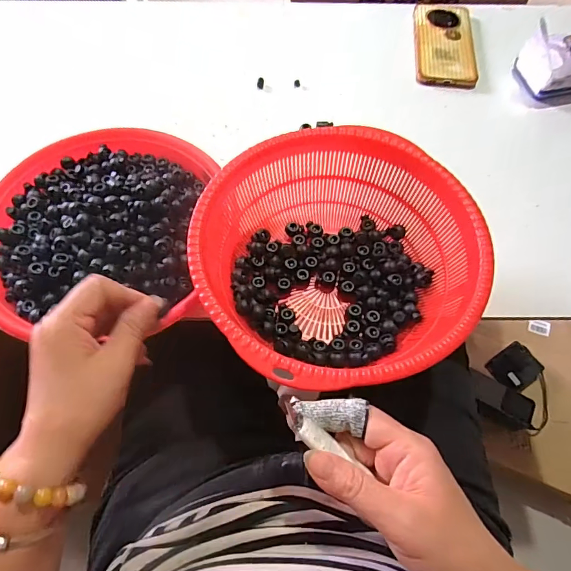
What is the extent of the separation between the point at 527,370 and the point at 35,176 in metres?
0.85

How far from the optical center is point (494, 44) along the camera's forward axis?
0.59 m

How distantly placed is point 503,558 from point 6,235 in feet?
1.54

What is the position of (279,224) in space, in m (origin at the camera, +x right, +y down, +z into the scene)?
(-0.007, -0.061, 0.424)

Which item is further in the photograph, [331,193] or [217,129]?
[217,129]

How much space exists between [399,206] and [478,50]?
32.4 centimetres

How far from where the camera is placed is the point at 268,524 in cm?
26.7

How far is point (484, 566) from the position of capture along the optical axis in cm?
20.7

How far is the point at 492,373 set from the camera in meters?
0.81

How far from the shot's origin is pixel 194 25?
1.991 ft

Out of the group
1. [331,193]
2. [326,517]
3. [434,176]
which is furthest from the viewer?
[331,193]

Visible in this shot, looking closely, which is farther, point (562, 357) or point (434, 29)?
point (562, 357)

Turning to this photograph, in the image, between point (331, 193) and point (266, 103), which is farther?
point (266, 103)

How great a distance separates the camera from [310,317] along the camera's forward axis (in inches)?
15.46

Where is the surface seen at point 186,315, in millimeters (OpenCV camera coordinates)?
(-88, 27, 369)

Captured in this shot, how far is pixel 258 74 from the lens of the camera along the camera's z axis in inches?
22.29

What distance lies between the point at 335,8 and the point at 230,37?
0.17 meters

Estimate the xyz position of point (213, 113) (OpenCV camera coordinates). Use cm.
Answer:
(-9.0, -21.2, 52.6)

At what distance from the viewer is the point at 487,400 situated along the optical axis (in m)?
0.76

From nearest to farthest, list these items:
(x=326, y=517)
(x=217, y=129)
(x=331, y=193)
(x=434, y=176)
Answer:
(x=326, y=517) < (x=434, y=176) < (x=331, y=193) < (x=217, y=129)

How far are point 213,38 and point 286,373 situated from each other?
0.52 meters

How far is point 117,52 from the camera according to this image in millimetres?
590

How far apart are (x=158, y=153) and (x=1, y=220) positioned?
17.5 cm
